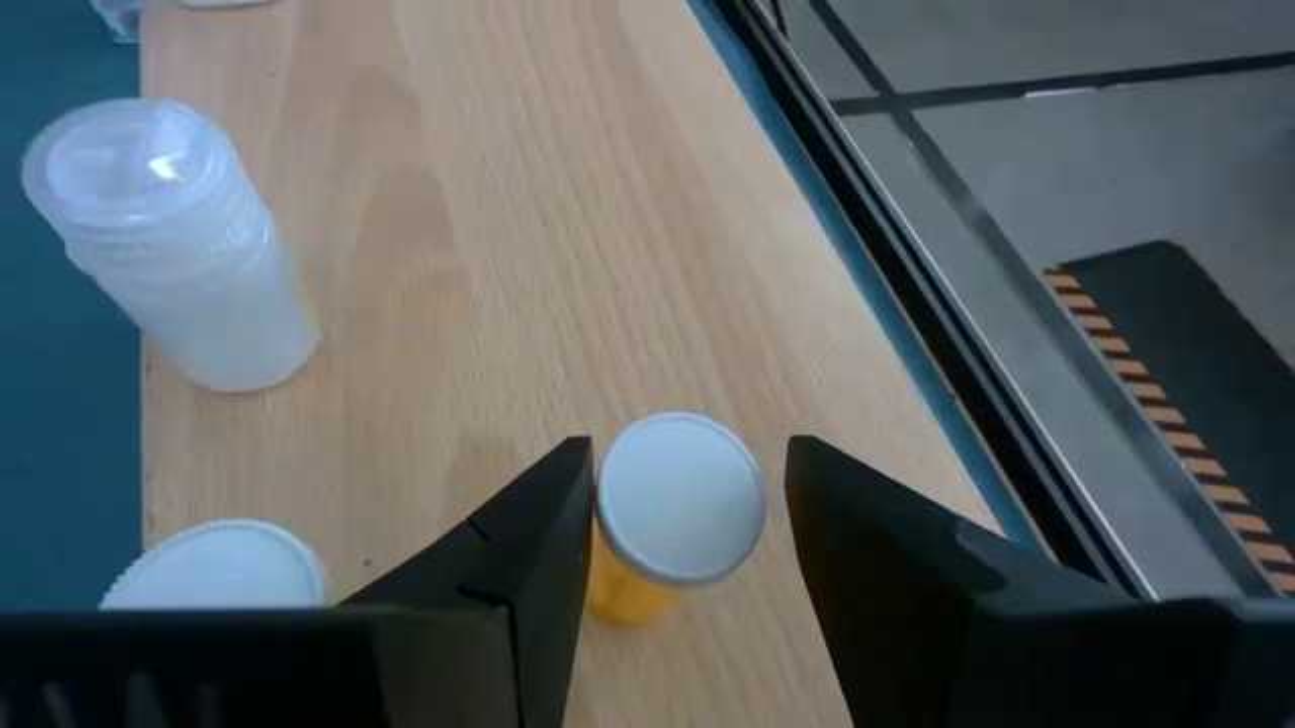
How much distance separates the camera from the white cap (cm)?
9.7 centimetres

Can you estimate how wide the white cap actually is (cm)?
2.6 centimetres

